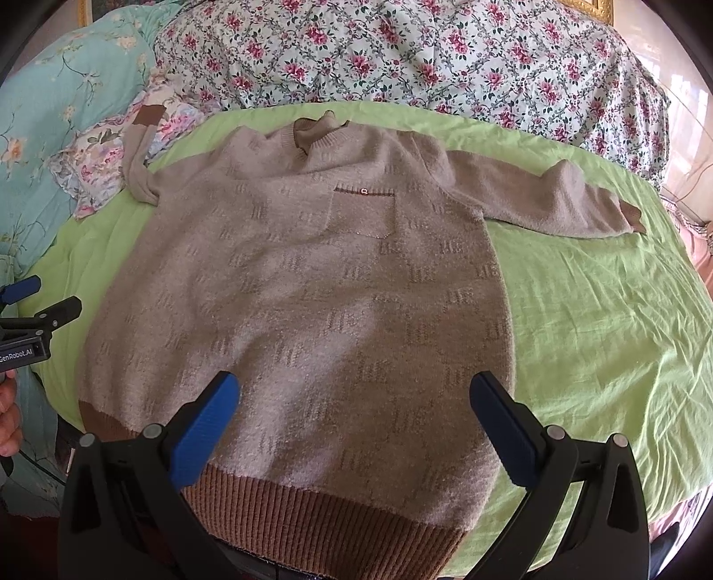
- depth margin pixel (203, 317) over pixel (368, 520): 9.6 centimetres.
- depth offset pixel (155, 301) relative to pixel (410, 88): -21.4 centimetres.
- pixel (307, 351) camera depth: 20.9 centimetres.
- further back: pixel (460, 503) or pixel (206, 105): Pixel (206, 105).
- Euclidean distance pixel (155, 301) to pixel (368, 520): 28.5 centimetres.
